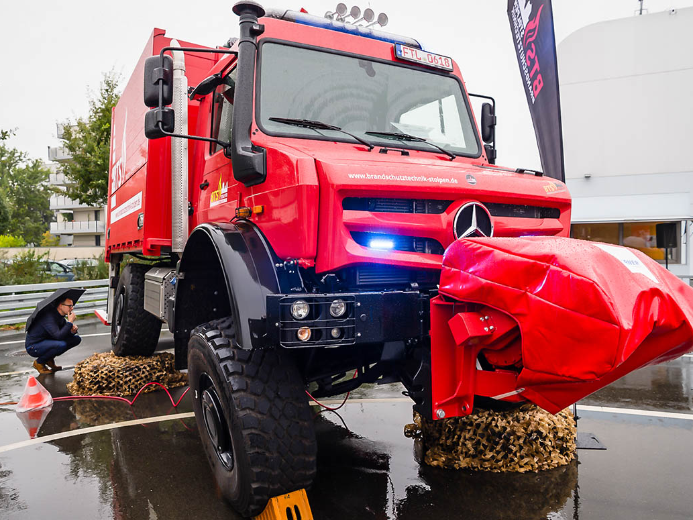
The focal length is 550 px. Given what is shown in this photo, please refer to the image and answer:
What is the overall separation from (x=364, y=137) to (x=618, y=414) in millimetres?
3764

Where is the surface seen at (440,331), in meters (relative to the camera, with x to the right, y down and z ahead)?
(0.46, 0.35, 2.68)

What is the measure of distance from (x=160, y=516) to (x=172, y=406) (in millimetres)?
2436

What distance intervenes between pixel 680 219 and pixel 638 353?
1481 centimetres

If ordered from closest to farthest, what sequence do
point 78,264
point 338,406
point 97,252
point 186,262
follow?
point 186,262, point 338,406, point 78,264, point 97,252

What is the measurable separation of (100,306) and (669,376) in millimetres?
12451

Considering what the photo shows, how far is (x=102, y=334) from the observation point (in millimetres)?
10729

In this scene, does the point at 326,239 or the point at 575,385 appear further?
the point at 326,239

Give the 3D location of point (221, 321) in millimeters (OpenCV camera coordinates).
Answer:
(-766, 378, 3328)

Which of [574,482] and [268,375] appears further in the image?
[574,482]

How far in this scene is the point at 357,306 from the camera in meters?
2.71

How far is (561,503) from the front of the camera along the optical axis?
341cm

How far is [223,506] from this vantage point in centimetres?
337

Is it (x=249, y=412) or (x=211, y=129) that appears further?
(x=211, y=129)

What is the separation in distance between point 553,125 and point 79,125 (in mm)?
15767

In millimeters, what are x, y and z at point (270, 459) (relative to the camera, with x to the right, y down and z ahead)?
(-394, 1025, 2798)

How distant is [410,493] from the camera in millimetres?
3558

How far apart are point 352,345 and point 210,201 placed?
2.02 metres

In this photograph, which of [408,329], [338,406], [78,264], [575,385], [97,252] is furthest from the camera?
[97,252]

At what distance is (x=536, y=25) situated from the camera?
23.8 feet

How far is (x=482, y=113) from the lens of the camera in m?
4.60

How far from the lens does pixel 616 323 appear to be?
2.04 m

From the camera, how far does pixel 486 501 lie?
3449mm
